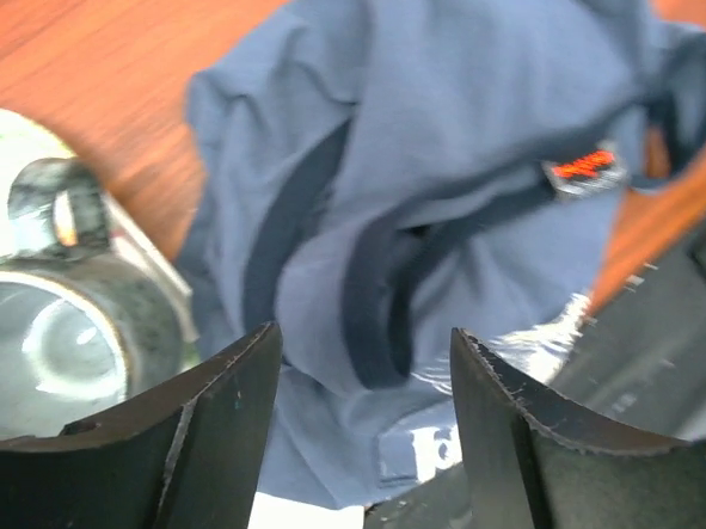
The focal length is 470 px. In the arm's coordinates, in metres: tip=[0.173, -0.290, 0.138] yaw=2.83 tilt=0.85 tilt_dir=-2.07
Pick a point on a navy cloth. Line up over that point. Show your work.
Navy cloth: at (380, 213)
Spot straight below the gripper: (353, 327)
Offset right in the picture ~ 0.012 m
Offset up in the picture ~ 0.044 m
Picture right, in the arm's axes = (cos(yaw), sin(yaw)) = (cos(2.83), sin(2.83)) = (-0.952, 0.307)
Picture up, in the arm's axes = (-sin(yaw), cos(yaw)) = (-0.307, -0.952)
Move = offset right * picture right + offset up * picture up = 0.012 * (-0.952, 0.307) + 0.044 * (-0.307, -0.952) = (-0.025, -0.038) m
New position = tip + move = (0.173, -0.290) + (-0.025, -0.038) = (0.148, -0.328) m
Length of the move = sqrt((-0.025)**2 + (-0.038)**2) = 0.045 m
Lined up already (within 0.02 m)? 0.045 >= 0.02, so no
